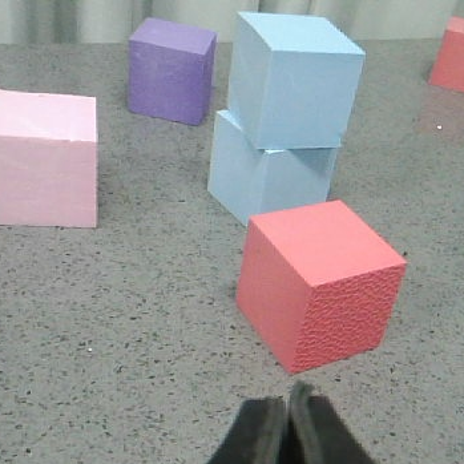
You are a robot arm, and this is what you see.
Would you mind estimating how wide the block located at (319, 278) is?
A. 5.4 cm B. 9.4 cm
B. 9.4 cm
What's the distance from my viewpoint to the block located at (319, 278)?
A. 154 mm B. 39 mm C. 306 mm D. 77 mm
C. 306 mm
